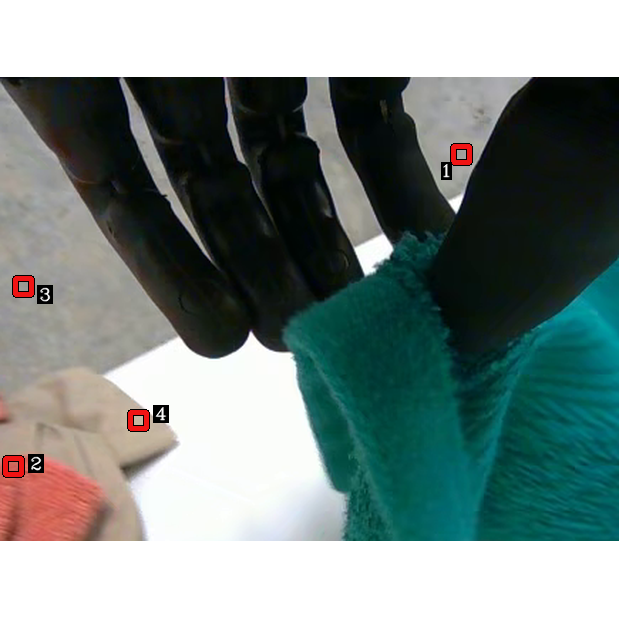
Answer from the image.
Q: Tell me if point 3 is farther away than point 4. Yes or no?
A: yes
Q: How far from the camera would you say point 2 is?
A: 0.258 m
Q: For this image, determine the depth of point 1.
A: 0.680 m
